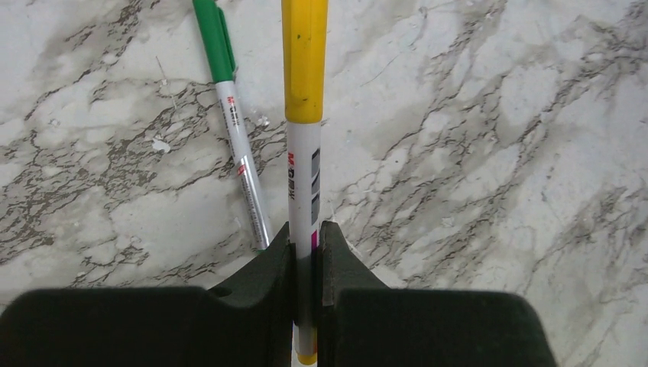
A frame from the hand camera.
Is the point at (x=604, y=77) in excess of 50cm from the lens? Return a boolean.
False

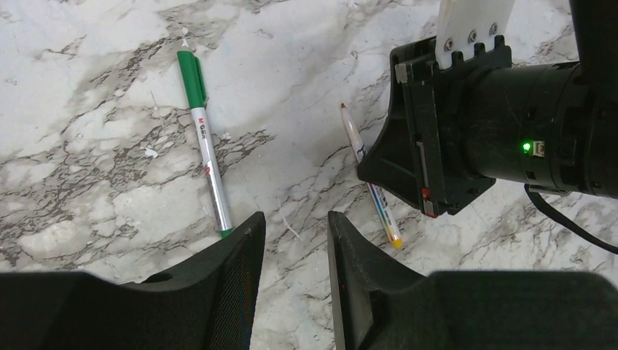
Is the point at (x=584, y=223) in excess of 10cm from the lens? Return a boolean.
True

